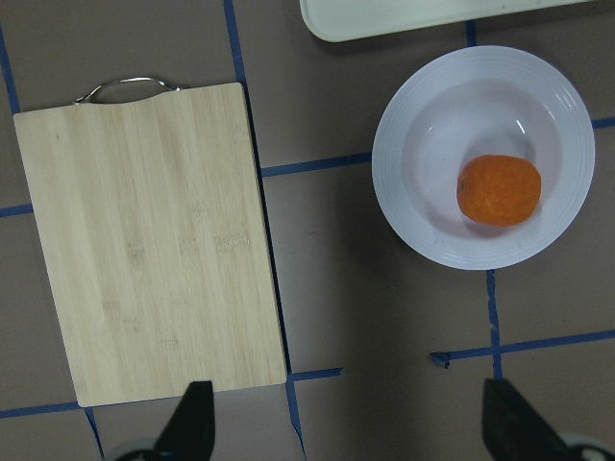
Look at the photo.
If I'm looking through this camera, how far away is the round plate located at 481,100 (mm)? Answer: ~454 mm.
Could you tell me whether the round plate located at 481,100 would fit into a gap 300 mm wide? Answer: Yes.
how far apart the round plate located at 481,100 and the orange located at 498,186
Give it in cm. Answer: ~10.0 cm.
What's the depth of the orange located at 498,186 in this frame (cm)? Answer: ~41.5 cm.
